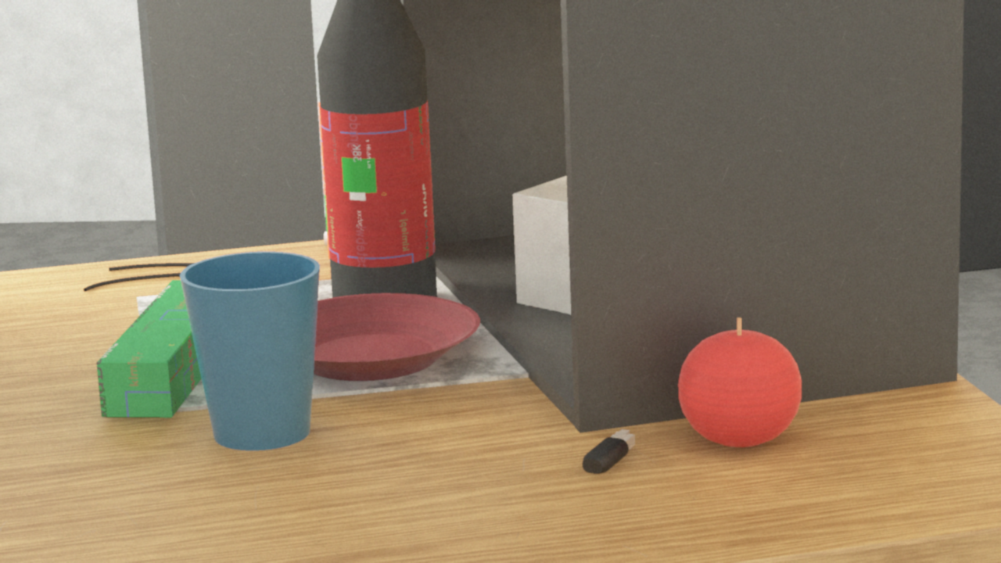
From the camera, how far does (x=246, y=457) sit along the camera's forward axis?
4.583 feet

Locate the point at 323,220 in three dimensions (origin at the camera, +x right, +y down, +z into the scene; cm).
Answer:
(-24.3, -8.3, 316.7)

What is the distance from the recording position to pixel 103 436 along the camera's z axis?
4.729 feet

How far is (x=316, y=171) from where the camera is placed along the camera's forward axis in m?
3.15

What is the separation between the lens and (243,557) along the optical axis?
1250 mm

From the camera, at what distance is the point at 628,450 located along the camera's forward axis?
4.488ft

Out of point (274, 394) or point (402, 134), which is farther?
point (402, 134)

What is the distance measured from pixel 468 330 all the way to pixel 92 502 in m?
0.31

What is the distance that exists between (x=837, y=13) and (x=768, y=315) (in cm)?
19.0

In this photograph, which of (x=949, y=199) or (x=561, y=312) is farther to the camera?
(x=561, y=312)

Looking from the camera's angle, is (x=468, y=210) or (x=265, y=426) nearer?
(x=265, y=426)

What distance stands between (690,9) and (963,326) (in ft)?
9.35

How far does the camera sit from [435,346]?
1.56 meters

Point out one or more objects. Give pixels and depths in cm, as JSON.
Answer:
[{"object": "box", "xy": [151, 361], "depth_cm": 145.2}, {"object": "plug", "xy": [608, 452], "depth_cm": 134.9}]

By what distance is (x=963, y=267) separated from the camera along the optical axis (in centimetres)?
442.0

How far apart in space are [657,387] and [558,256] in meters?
0.21

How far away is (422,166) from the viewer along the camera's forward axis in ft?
5.34

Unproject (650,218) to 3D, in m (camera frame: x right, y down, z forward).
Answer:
(0.090, -0.038, 1.388)
